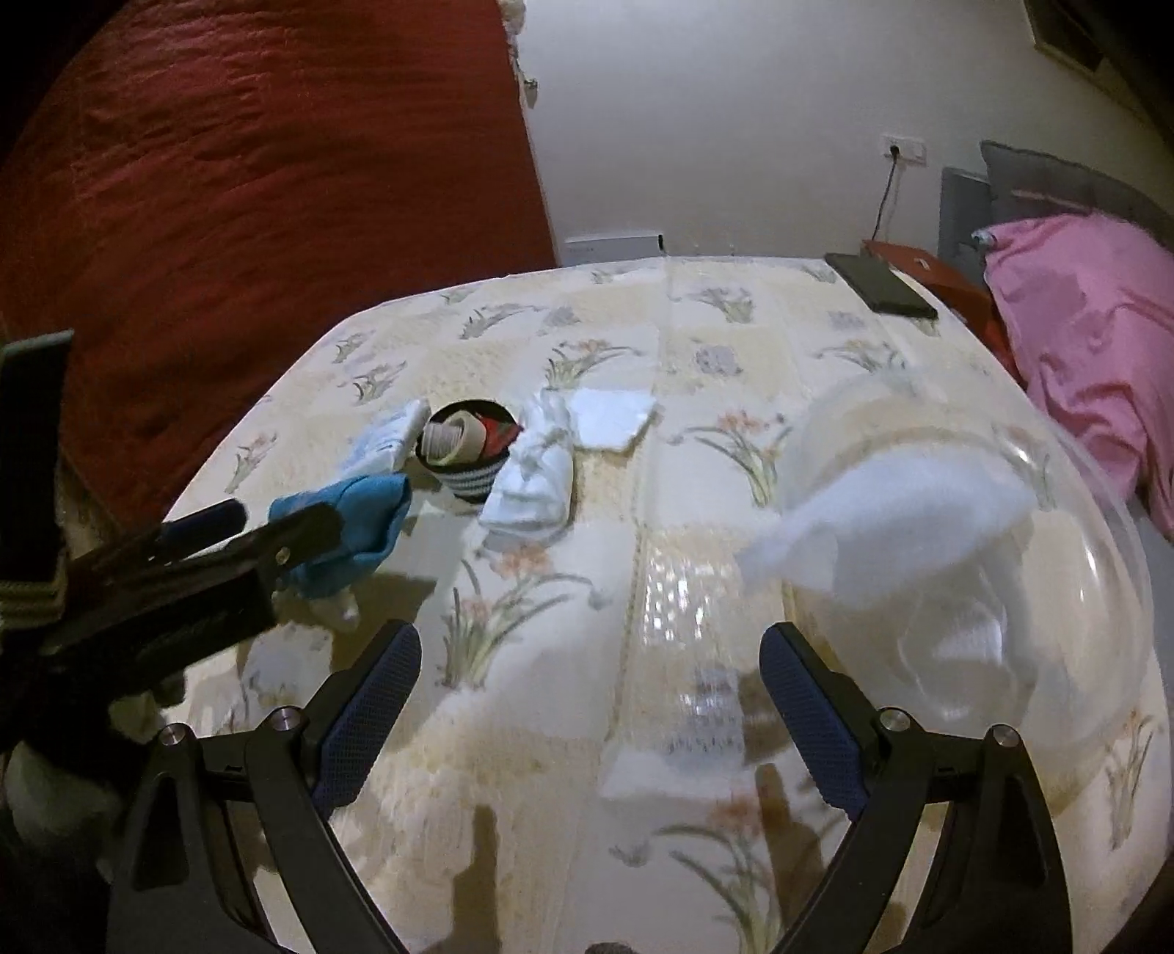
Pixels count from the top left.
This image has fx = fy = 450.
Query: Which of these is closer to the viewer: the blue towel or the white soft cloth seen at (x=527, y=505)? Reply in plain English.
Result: The blue towel is the nearer one.
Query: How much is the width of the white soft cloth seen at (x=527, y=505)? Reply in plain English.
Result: Around 3.4 centimetres across.
